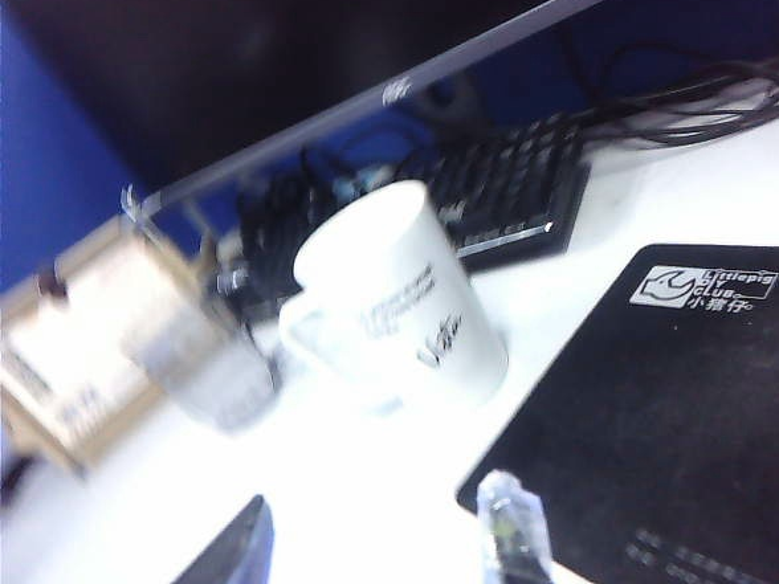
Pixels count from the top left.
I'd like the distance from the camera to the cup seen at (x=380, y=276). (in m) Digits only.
0.301
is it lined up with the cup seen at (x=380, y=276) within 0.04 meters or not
no
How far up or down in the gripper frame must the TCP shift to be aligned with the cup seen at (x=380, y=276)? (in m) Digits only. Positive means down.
0.081
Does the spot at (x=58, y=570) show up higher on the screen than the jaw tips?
no
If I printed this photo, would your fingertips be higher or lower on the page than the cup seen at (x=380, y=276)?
lower
